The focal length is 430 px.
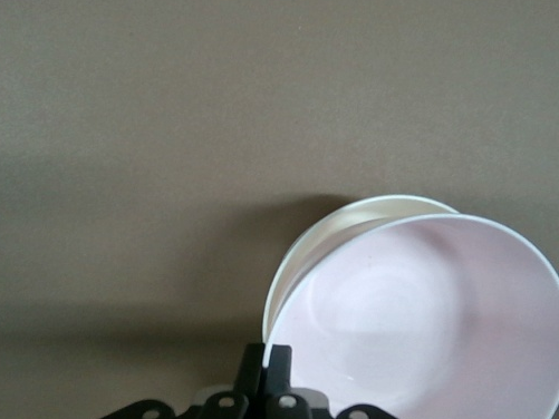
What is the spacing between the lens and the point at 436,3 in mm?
225

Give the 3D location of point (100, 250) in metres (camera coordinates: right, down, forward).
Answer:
(-0.086, 0.020, 0.210)

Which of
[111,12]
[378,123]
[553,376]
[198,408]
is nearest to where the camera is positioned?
[198,408]

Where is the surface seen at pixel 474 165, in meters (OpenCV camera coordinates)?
(0.108, -0.024, 0.236)

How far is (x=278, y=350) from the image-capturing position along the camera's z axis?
154mm

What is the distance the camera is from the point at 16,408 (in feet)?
0.689

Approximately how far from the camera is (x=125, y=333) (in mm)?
214

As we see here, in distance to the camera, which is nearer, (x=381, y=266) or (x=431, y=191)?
(x=381, y=266)

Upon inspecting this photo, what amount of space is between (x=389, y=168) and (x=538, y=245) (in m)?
0.105

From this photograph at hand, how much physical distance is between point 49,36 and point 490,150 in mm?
228

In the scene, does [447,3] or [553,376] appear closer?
[553,376]

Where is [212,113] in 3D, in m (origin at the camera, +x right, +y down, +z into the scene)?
(-0.032, -0.047, 0.212)

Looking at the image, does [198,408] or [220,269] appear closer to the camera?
[198,408]

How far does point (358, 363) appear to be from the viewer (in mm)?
191

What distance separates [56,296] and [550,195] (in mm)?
272

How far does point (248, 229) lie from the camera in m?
0.220

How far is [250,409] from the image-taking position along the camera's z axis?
0.123m

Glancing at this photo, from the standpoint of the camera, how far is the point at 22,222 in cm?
20.3

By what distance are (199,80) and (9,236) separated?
0.114 metres

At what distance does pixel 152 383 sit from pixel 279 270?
0.287ft

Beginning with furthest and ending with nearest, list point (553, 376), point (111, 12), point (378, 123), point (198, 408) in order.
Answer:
point (378, 123), point (111, 12), point (553, 376), point (198, 408)

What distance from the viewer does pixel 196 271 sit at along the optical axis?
0.218 m

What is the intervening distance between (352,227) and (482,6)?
0.146 metres
